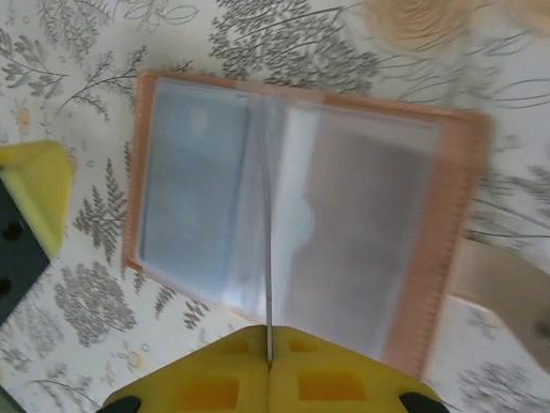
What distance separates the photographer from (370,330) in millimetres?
165

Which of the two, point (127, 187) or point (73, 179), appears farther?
point (73, 179)

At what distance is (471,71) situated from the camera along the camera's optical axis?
13.7cm

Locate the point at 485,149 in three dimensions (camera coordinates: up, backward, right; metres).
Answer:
(0.019, -0.138, 0.069)

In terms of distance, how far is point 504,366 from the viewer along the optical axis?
14.3cm

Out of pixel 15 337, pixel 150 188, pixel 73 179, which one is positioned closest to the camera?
pixel 150 188

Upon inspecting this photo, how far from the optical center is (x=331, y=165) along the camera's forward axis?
0.543 feet

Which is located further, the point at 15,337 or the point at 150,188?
the point at 15,337

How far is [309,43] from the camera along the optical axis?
0.539 ft

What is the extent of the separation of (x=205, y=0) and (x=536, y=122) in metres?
0.144

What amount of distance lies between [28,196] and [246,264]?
0.318 ft

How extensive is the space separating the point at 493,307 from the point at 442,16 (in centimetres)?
10.0

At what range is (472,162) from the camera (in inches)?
5.52

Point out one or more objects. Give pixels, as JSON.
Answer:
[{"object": "credit card", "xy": [268, 254]}]

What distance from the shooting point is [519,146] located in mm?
133

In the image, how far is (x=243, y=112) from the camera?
18.3 cm

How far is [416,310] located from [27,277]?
0.133 metres

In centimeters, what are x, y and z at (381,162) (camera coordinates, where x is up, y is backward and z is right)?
(1.7, -15.6, 3.9)
